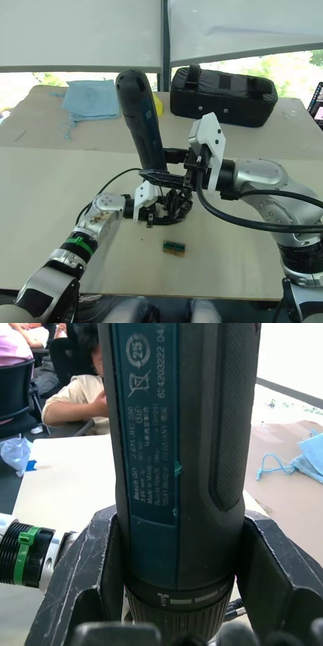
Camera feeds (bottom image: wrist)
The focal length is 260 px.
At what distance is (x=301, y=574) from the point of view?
0.060 m

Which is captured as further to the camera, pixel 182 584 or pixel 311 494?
pixel 311 494

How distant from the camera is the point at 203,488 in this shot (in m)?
0.061

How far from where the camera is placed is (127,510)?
6.8 cm

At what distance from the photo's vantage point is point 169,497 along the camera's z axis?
61 millimetres

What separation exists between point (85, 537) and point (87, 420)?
0.955 meters

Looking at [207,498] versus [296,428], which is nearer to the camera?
[207,498]

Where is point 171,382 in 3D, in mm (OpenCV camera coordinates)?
(2, -21, 54)

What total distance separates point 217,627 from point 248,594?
0.063 feet

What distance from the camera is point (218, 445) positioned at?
59 mm

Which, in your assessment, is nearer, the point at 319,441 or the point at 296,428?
the point at 319,441

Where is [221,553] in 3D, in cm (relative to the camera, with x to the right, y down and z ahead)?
(1.6, 1.8, 7.1)

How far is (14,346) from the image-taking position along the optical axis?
1210 millimetres

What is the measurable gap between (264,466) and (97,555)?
523 mm

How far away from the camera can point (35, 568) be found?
0.222m

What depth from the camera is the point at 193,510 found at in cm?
6.3

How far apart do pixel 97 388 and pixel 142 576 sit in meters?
1.045

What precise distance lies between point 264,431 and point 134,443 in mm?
696

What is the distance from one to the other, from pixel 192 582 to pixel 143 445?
40 millimetres

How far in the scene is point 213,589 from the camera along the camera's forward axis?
76 millimetres

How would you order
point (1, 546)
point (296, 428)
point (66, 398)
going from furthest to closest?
point (66, 398) → point (296, 428) → point (1, 546)

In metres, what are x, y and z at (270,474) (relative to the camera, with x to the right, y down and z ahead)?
(0.210, -0.019, 0.508)

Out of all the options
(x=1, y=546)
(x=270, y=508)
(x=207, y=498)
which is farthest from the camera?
(x=270, y=508)
